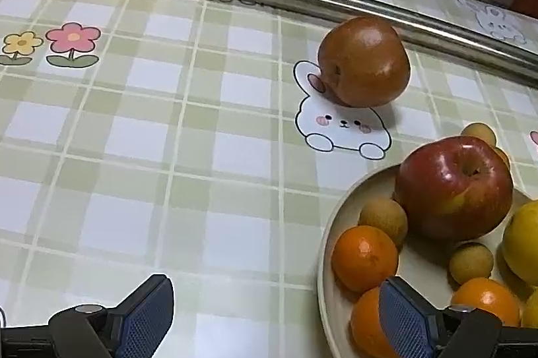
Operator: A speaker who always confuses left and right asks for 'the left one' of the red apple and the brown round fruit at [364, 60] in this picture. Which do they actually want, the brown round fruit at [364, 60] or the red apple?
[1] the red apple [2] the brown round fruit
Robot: [1]
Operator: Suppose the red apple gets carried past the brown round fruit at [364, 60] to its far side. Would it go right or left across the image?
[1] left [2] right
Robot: [1]
